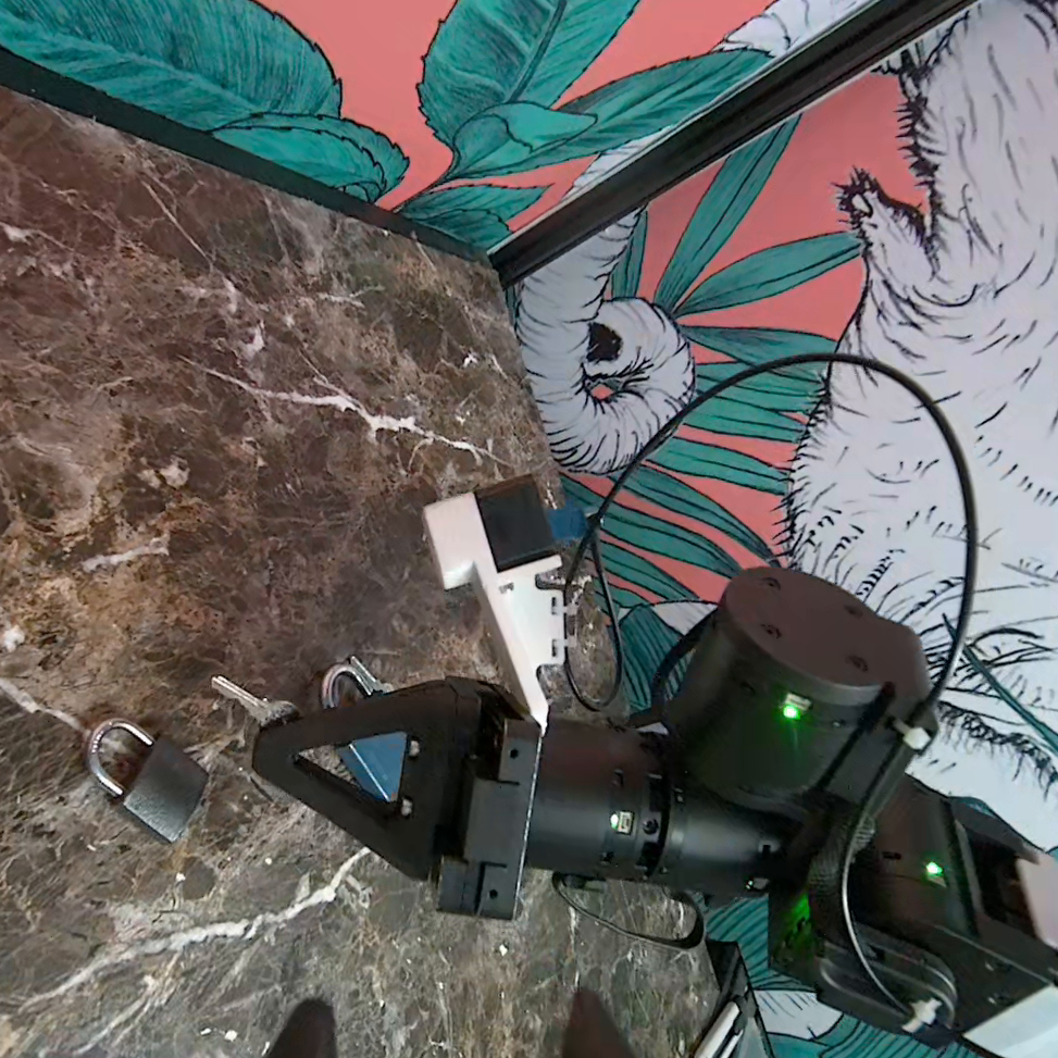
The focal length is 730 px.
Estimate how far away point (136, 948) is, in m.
0.281
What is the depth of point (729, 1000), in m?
0.731
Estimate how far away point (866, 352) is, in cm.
63.6
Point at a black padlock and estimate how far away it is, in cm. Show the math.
Position in the image: (160, 797)
Edge pixels: (88, 740), (195, 812)
Size in pixels = √((195 - 88)² + (812 - 740)²) = 129 px
Physical size ≈ 5.0 cm
Depth = focal length · physical size / size in pixels = 730 · 5.0 / 129 = 28.3 cm
